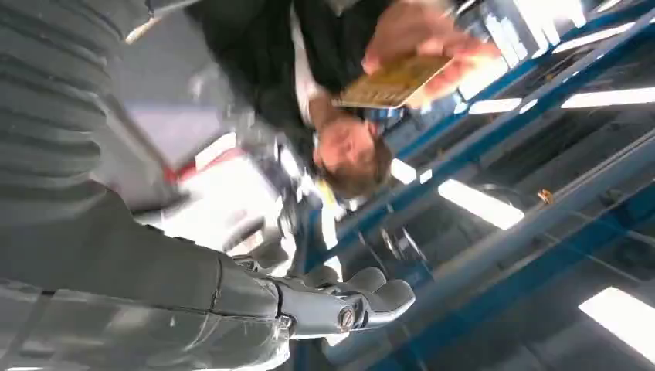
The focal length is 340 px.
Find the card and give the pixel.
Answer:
[394,79]

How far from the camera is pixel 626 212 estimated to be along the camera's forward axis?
2.120m

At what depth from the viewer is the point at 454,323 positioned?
2.297m

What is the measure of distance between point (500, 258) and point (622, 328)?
1053 mm

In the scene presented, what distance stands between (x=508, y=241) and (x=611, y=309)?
36.19 inches

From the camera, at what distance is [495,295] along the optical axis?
7.372 ft

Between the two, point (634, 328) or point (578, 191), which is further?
point (578, 191)

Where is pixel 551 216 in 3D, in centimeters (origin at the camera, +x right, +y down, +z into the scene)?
(162.5, 20.4, 241.4)

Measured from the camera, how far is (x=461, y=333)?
2.310 m

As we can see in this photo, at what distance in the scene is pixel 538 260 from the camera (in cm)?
219.7

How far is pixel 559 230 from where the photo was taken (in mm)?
2446

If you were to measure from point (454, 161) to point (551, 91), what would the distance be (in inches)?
57.89

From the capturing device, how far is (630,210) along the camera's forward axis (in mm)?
2115

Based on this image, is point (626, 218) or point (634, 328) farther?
point (626, 218)

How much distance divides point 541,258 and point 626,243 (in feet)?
1.759

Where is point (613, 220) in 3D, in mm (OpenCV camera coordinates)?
(1844, 211, 2134)

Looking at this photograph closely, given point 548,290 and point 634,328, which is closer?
point 634,328

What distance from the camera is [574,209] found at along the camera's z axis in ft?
7.910
